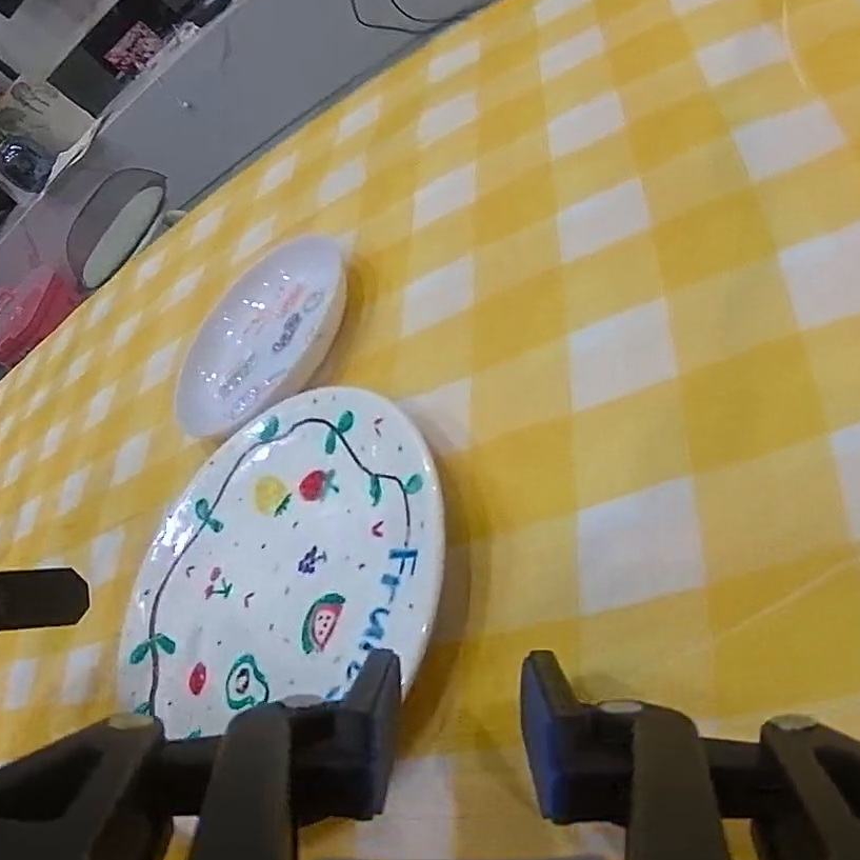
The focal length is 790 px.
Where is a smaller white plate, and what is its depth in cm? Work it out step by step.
Position in the image: (263, 334)
Edges: (188, 438), (340, 243)
Apparent size = √((340 - 188)² + (438 - 243)²) = 247 px
True size ≈ 9.5 cm
Depth = focal length · true size / apparent size = 790 · 9.5 / 247 = 30.4 cm
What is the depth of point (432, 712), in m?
0.183
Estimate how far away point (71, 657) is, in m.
0.305
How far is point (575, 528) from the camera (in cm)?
18.2
